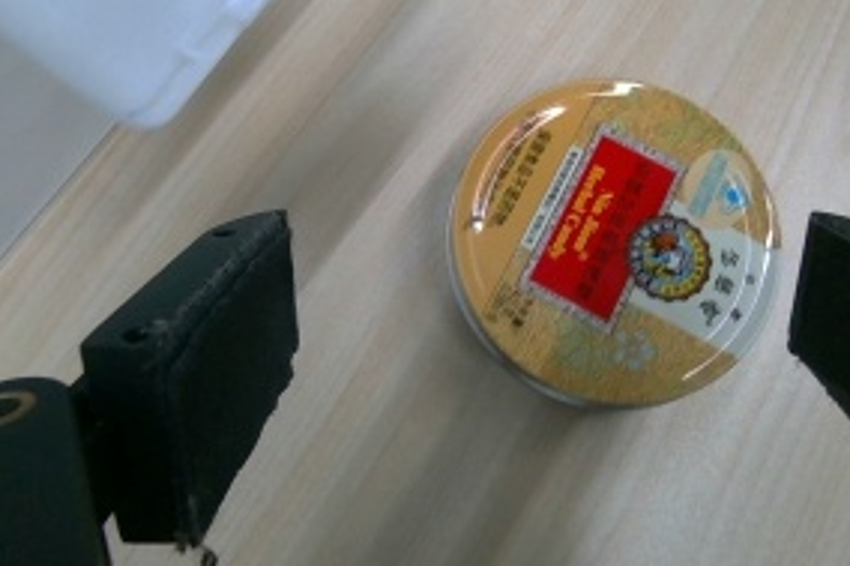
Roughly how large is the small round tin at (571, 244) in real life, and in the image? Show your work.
Actual span ≈ 6.9 cm
Edges: (450, 244), (776, 244)
Apparent span = 776 − 450 = 326 px
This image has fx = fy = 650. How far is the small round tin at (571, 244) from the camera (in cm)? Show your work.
Distance = focal length × actual span / apparent span = 650 × 6.9 / 326 = 13.8 cm
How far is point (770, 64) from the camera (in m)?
0.178
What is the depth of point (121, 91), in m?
0.103
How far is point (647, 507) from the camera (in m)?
0.145
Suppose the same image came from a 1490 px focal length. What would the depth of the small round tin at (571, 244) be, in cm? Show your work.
Distance = focal length × actual span / apparent span = 1490 × 6.9 / 326 = 31.5 cm
